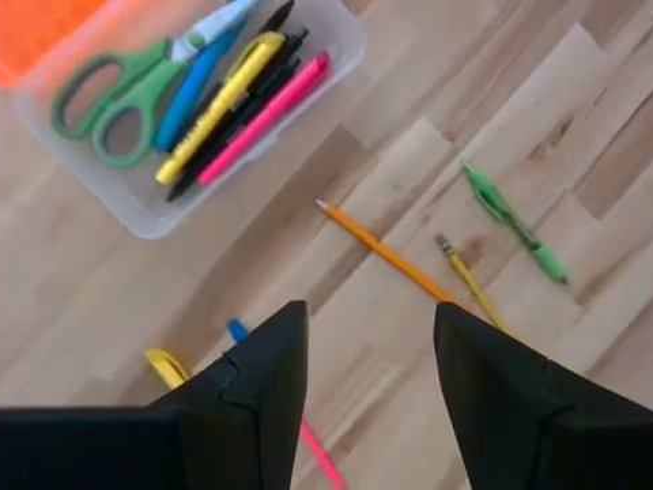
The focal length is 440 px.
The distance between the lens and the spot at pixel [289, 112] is 0.336 meters.
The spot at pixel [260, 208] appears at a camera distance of 0.345 meters.
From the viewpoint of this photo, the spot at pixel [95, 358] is 0.344 meters away.
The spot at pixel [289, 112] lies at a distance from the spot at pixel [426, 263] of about 0.162 meters.
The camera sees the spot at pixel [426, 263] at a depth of 0.361 meters.
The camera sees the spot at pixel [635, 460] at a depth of 0.043 meters.
